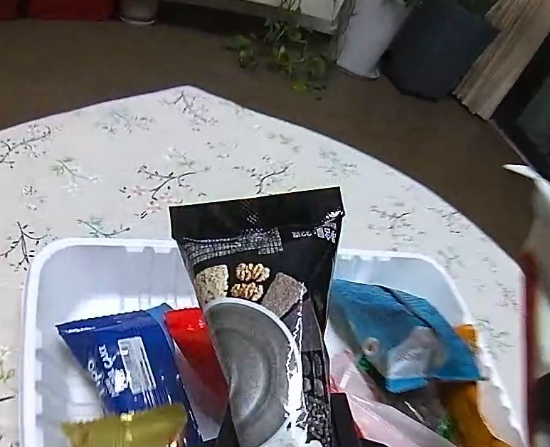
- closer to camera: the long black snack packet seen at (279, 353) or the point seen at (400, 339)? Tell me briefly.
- The long black snack packet.
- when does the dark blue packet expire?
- Can't tell, no expiry date is readable on it in the photo.
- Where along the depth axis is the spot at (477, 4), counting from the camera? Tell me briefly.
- The depth is 1835 mm.
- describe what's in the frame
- A black packet with walnuts printed on it is in front of the camera, over a white plastic tray of colorful packets on a floral-patterned table.
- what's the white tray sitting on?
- a table with a floral pattern
